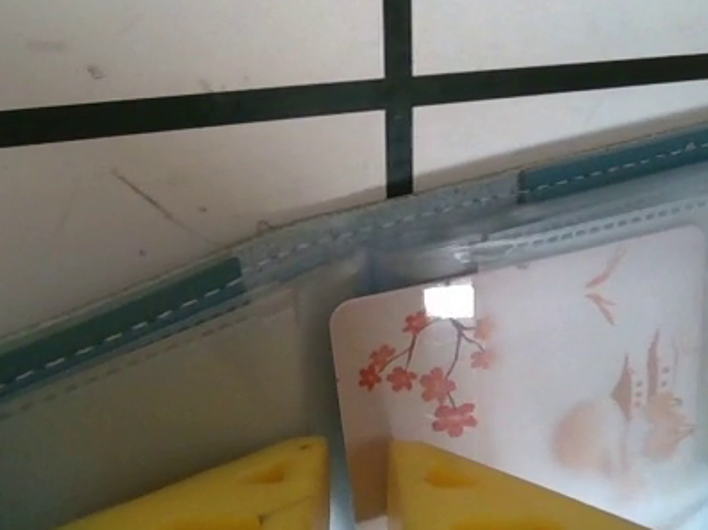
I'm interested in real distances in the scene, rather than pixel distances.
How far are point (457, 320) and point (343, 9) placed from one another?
1.66 inches

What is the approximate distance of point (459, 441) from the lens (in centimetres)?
9.9

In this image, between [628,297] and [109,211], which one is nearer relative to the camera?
[109,211]

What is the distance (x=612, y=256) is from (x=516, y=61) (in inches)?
1.21

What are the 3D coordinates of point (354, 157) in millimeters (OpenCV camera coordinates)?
(0, -14, 91)

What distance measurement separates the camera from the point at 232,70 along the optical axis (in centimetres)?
8.1

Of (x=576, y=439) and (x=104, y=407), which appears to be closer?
(x=104, y=407)

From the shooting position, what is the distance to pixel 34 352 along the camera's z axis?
81mm

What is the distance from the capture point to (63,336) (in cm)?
8.2

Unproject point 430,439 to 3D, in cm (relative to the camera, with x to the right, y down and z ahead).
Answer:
(1.0, 2.4, 9.8)

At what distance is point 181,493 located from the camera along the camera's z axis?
76mm

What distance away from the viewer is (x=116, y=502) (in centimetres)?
8.9

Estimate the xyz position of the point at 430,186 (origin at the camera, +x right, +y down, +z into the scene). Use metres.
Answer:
(0.010, -0.011, 0.096)

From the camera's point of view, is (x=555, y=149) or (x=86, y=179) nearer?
(x=86, y=179)

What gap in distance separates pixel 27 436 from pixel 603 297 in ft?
0.254

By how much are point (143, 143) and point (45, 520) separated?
0.154 feet

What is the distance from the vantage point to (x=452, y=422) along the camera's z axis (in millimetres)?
98

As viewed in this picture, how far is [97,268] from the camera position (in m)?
0.083

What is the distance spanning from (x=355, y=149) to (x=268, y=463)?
0.040 m

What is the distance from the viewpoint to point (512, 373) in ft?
0.325
